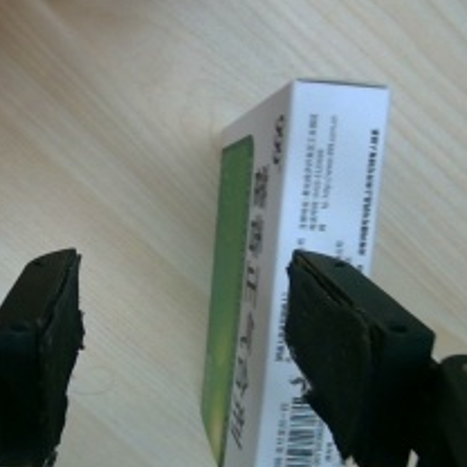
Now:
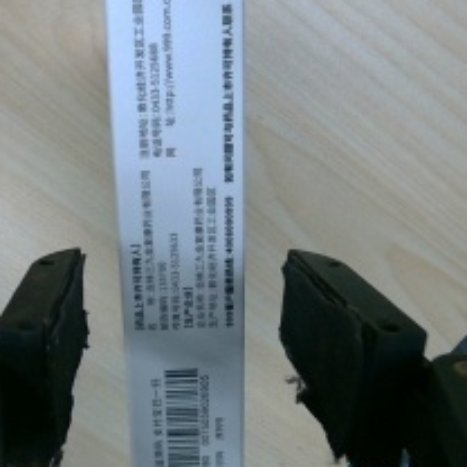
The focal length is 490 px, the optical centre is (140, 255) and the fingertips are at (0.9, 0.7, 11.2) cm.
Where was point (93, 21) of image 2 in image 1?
[213, 115]
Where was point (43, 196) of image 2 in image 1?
[150, 250]
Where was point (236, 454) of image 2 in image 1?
out of view
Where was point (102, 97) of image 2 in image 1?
[210, 173]
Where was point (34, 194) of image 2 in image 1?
[142, 247]
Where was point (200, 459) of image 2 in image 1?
out of view
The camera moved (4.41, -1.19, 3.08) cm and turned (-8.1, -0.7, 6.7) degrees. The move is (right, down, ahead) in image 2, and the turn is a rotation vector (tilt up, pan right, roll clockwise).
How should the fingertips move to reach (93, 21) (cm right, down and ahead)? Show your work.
Same point in image 1: (213, 115)
Lens distortion: small
Without the rotation = (213, 115) rotated by (8.1, 0.7, -6.7) degrees = (201, 28)
Parallax in x = 201 - 93 = 108 px
Pixels from centre = 201 - 140 = 61 px
Depth = (focal length · move right - pixels from centre · move ahead) / parallax = (490 · 4.41 - 61 · 3.08) / 108 = (2160.9 - 187.88) / 108 = 1973.02 / 108 = 18.3 cm
Right of the camera = (x - centre x) · depth / focal length = (93 - 140) · 18.3 / 490 = -1.8 cm
Down from the camera = (y - centre y) · depth / focal length = (21 - 255) · 18.3 / 490 = -8.7 cm
From the fingertips = (right, down, depth) - fingertips = (-1.8, -8.7, 18.3) - (0.9, 0.7, 11.2) = (-2.7, -9.4, 7.1) cm
Between the fingers? no
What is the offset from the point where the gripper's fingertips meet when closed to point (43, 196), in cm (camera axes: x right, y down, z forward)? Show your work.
Same point in image 1: (150, 250)
Lens distortion: small
Without the rotation = (150, 250) rotated by (8.1, 0.7, -6.7) degrees = (151, 179)
Parallax in x = 151 - 43 = 108 px
Pixels from centre = 151 - 140 = 11 px
Depth = (focal length · move right - pixels from centre · move ahead) / parallax = (490 · 4.41 - 11 · 3.08) / 108 = (2160.9 - 33.88) / 108 = 2127.02 / 108 = 19.7 cm
Right of the camera = (x - centre x) · depth / focal length = (43 - 140) · 19.7 / 490 = -3.9 cm
Down from the camera = (y - centre y) · depth / focal length = (196 - 255) · 19.7 / 490 = -2.4 cm
From the fingertips = (right, down, depth) - fingertips = (-3.9, -2.4, 19.7) - (0.9, 0.7, 11.2) = (-4.8, -3.1, 8.5) cm
Between the fingers? no
